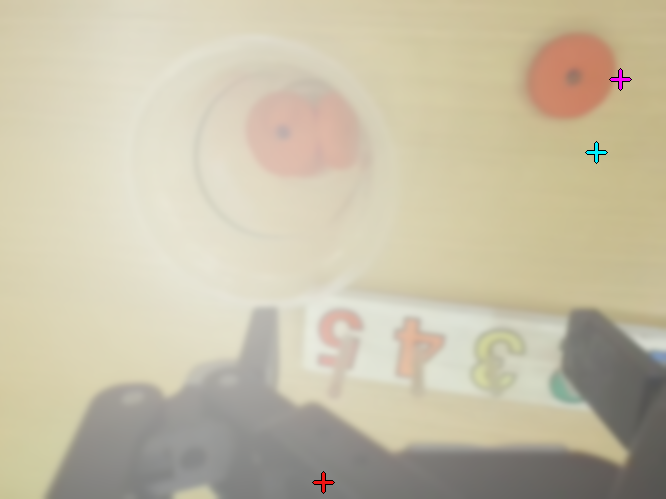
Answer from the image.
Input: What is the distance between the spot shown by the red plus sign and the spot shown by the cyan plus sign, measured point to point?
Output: About 241 mm.
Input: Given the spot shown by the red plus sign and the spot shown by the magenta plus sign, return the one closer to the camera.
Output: Going with the spot shown by the red plus sign.
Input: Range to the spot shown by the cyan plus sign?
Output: The spot shown by the cyan plus sign sits about 266 mm away.
